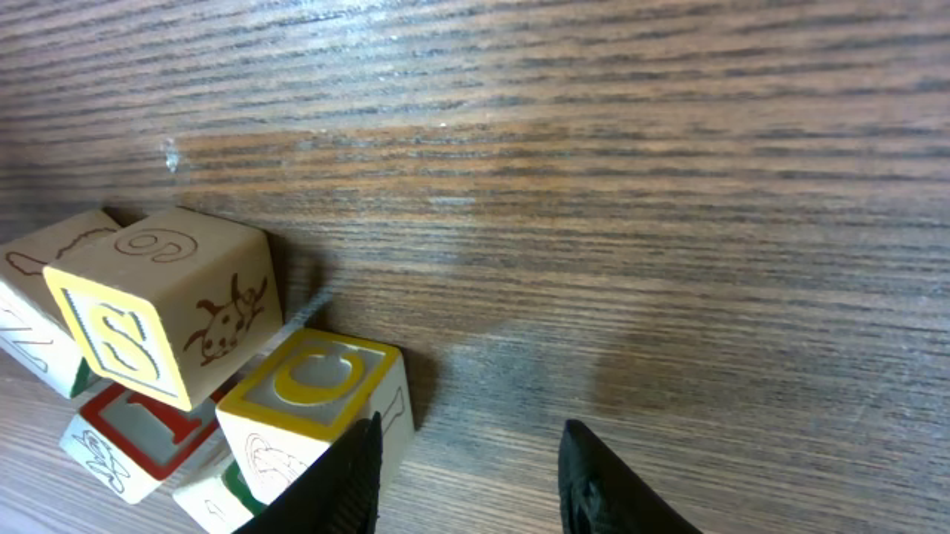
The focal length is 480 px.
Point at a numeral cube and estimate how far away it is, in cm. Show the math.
Pixel: (134, 438)
Edges: (110, 387), (183, 461)
Span in the image = sqrt((183 - 110)**2 + (461 - 387)**2) = 104 px
Actual span ~ 2.8 cm
Distance from the camera = focal length * actual span / span in the image = 480 * 2.8 / 104 = 12.9 cm
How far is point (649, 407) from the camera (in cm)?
9.6
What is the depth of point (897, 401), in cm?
7.8
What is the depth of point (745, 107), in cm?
6.5
